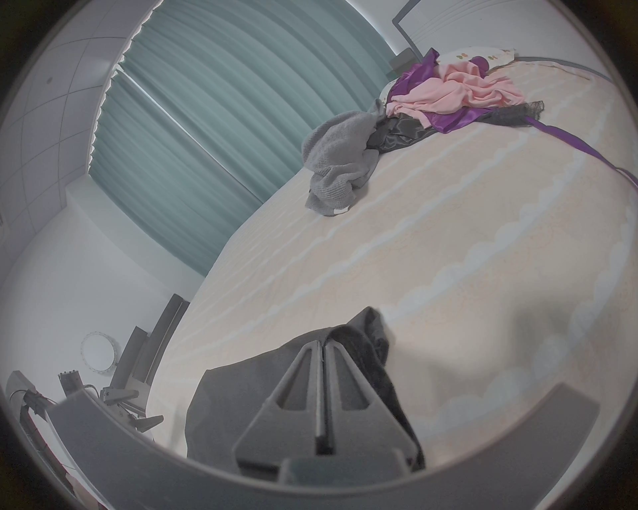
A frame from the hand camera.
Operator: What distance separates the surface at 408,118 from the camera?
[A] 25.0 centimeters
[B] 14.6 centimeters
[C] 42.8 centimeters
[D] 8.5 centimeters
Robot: [A]
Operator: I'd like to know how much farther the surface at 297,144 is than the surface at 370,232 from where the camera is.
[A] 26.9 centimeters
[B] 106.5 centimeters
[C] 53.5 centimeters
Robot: [B]
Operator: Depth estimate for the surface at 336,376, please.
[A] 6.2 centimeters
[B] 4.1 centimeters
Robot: [A]
